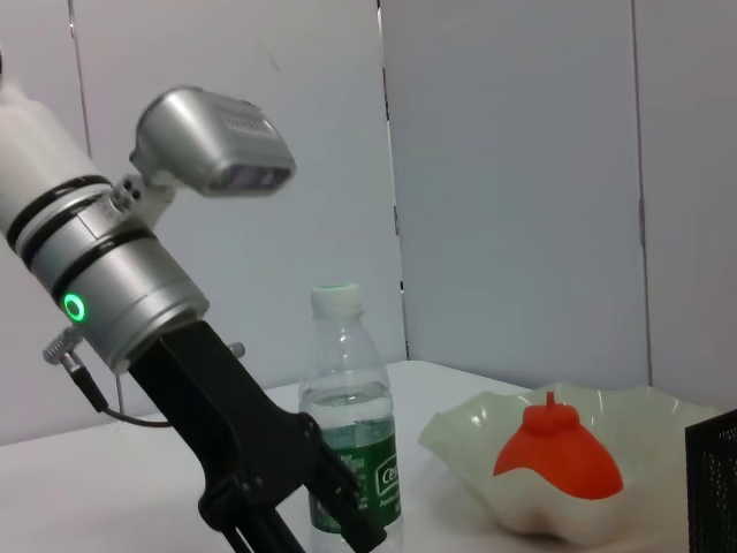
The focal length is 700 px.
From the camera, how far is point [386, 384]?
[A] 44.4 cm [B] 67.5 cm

[A] 44.4 cm

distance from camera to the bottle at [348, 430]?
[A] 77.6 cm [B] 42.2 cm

[B] 42.2 cm

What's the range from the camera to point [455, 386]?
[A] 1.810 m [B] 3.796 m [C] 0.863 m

[C] 0.863 m

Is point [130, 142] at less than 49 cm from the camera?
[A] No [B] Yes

[A] No

